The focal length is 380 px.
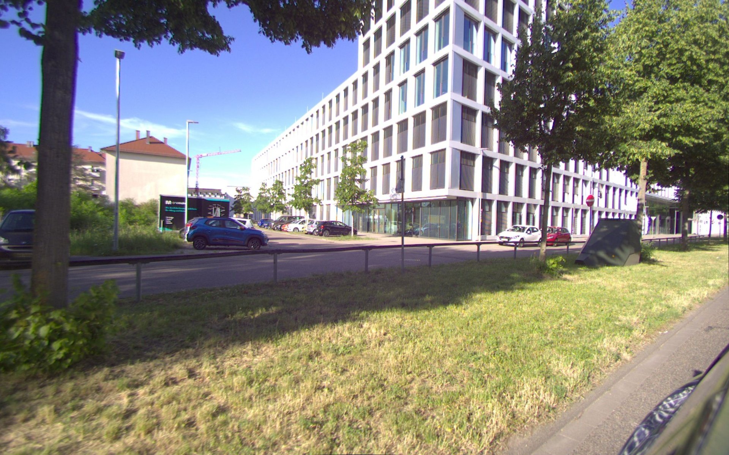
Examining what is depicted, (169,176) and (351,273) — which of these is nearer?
(351,273)

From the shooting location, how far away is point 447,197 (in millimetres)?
29886

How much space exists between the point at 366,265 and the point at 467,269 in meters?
3.05

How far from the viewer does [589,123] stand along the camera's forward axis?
9.29 m

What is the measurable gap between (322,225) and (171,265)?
73.5ft

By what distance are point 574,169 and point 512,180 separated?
13.3 metres

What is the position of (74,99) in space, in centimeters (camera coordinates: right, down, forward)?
(-270, -113, 357)

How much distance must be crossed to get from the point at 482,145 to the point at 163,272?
26192 millimetres

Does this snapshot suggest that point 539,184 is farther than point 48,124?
Yes

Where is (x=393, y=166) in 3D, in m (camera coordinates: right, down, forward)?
(3.09, -5.08, 34.83)

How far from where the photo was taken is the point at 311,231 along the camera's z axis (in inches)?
1476

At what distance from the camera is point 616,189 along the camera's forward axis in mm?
50945

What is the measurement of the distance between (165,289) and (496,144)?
30040mm

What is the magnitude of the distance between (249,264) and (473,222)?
22343 millimetres

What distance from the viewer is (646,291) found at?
7.48 m

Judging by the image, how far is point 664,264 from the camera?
13.1m

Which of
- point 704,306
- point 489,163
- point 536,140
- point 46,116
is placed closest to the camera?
point 46,116

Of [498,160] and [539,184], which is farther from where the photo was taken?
[539,184]

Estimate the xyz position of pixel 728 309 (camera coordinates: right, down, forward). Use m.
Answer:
(6.61, 1.49, 6.77)

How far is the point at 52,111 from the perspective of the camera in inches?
135

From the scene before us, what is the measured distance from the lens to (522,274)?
900cm

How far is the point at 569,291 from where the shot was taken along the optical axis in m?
7.31

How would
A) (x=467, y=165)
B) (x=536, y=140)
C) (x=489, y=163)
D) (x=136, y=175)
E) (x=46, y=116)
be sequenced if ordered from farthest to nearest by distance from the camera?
(x=136, y=175)
(x=489, y=163)
(x=467, y=165)
(x=536, y=140)
(x=46, y=116)
